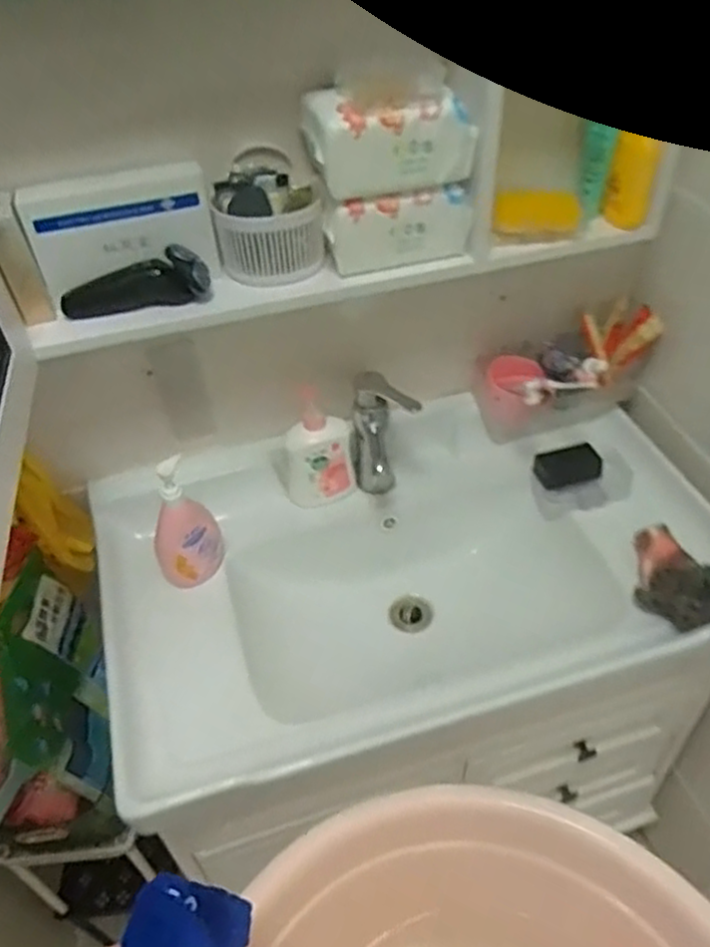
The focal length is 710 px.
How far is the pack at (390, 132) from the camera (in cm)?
74.3
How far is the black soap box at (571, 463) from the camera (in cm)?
104.9
